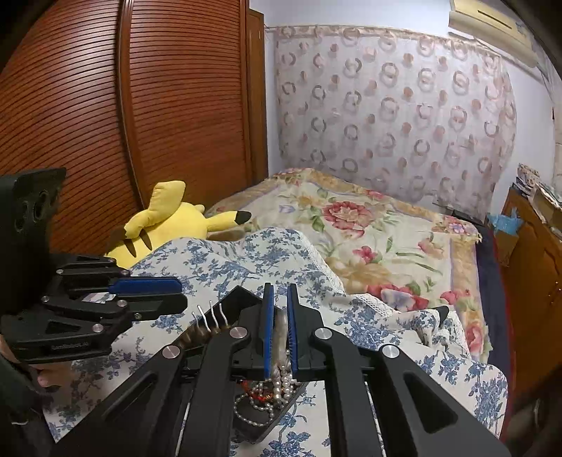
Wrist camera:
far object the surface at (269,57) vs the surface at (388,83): the surface at (269,57)
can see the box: Y
